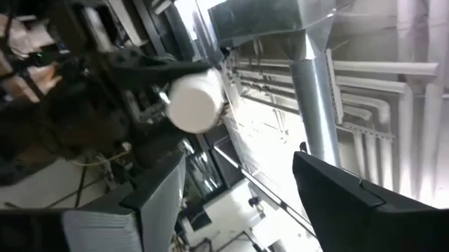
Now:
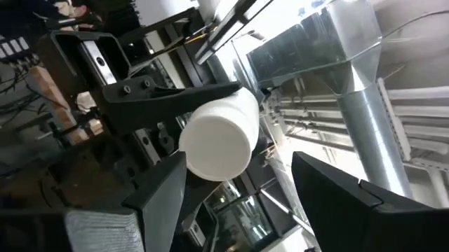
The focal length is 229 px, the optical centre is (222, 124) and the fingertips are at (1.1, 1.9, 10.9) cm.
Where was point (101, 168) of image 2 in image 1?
[97, 115]
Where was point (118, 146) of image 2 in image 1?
[110, 100]
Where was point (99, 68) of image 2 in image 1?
[96, 32]
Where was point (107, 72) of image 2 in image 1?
[102, 36]
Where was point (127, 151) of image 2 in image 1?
[118, 104]
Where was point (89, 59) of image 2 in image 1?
[89, 23]
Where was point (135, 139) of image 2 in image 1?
[122, 96]
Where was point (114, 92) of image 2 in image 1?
[115, 58]
